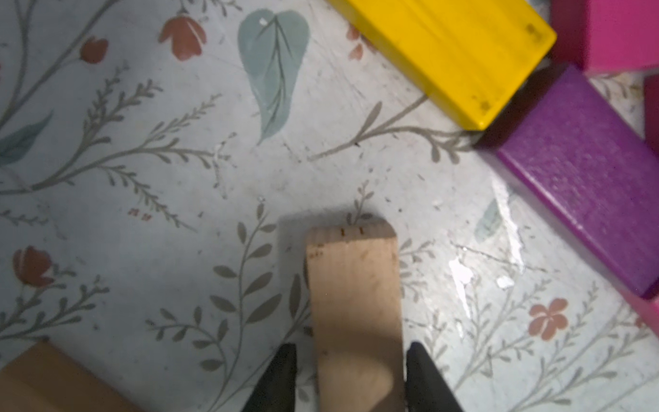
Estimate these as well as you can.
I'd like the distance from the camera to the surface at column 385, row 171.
9 cm
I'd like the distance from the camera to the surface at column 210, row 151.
9 cm
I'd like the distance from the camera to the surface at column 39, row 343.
10 cm
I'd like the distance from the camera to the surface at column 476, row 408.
11 cm
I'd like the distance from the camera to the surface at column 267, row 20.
9 cm
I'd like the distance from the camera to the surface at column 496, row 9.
7 cm
